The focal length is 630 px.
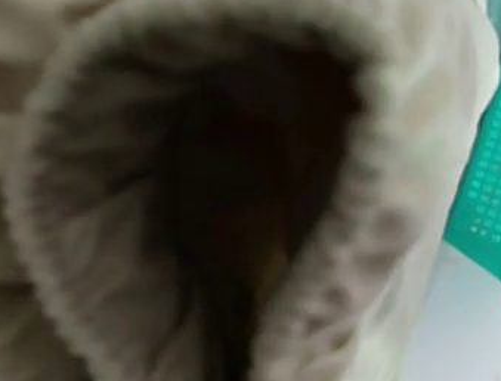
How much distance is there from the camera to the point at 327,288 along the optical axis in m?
0.06

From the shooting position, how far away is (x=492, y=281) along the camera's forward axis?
2.649 ft

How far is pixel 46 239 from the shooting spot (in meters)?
0.05

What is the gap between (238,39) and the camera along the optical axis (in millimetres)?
54

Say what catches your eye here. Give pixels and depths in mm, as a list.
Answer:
- cream garment (104,139): 57 mm

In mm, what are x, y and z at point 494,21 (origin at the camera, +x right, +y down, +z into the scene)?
(222, -144, 510)

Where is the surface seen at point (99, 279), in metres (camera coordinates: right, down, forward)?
(-0.014, 0.009, 0.058)

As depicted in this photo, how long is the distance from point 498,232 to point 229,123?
55.4 cm

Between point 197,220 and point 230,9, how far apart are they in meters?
0.03

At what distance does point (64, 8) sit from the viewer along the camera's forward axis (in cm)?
5.8

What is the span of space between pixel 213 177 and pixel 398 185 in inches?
1.02

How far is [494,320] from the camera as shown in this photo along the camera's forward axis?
797 mm

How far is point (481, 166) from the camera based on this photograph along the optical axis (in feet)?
1.95

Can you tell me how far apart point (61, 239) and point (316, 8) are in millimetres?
30

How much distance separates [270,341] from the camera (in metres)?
0.06
